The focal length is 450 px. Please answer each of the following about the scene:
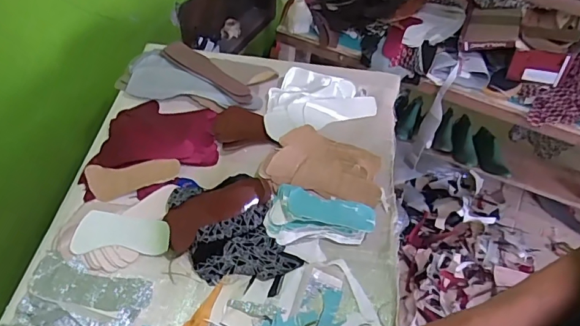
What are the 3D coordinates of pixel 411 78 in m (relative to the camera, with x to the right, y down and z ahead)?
(0.343, -0.239, 1.288)

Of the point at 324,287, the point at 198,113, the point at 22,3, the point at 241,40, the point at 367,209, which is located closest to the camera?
the point at 324,287

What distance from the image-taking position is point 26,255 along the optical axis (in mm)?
1458

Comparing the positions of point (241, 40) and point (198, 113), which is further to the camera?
point (241, 40)

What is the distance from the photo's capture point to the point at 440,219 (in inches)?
68.96

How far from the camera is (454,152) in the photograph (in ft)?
5.504

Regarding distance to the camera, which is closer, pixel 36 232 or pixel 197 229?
pixel 197 229

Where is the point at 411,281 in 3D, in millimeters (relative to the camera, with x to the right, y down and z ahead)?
(429, 419, 1597)

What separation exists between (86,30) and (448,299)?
1.419m

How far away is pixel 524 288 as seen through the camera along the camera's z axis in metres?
0.374

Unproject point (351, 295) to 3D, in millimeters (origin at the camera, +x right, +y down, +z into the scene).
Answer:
(102, 219, 745)

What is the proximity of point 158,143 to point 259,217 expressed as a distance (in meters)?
0.245

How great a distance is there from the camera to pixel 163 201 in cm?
83.0

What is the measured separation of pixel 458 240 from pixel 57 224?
4.618ft

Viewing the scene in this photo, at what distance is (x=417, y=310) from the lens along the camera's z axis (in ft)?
5.016

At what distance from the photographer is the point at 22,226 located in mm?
1420

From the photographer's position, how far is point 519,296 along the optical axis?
14.42 inches

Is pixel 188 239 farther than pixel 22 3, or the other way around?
pixel 22 3

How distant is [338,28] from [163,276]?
37.42 inches

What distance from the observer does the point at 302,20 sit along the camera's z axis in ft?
4.488

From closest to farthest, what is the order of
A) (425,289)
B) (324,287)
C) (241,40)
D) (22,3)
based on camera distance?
(324,287) → (22,3) → (425,289) → (241,40)

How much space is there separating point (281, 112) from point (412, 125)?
0.851 m

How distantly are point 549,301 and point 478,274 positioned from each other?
138.6 cm
